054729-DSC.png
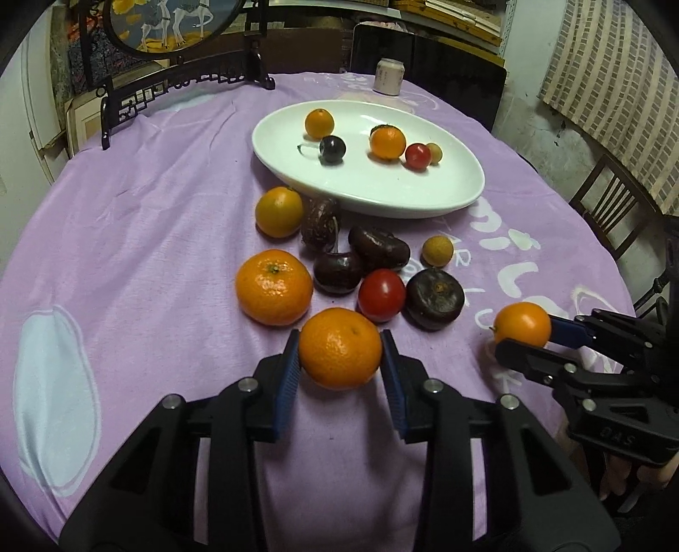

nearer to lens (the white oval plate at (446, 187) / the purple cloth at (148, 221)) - The purple cloth.
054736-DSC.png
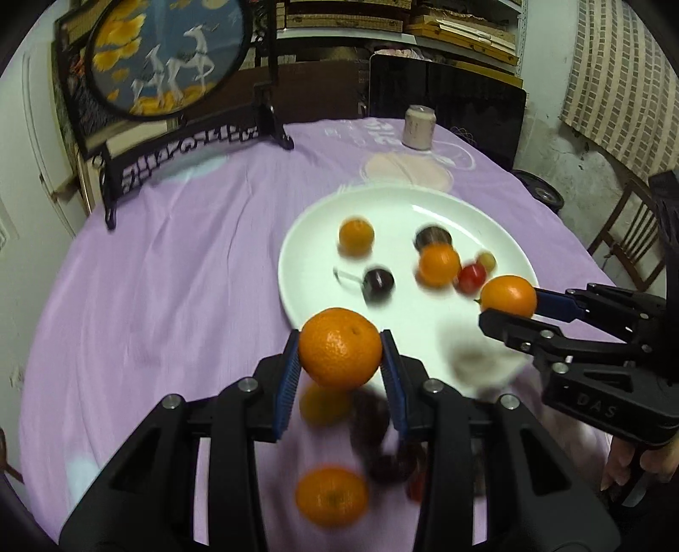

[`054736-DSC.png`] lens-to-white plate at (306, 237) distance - 256 mm.
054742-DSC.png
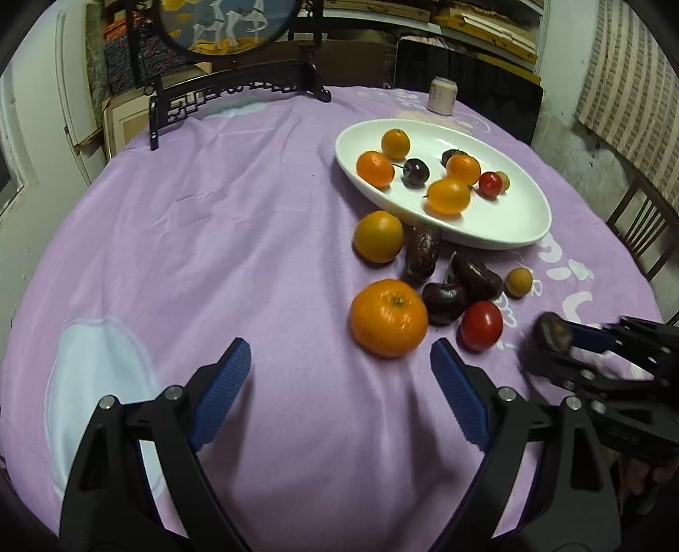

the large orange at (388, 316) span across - 44 mm.
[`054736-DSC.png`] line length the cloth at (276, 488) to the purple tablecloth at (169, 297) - 202 mm.
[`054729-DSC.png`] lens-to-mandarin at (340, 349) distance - 101 mm.
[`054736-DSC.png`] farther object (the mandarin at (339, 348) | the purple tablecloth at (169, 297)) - The purple tablecloth.
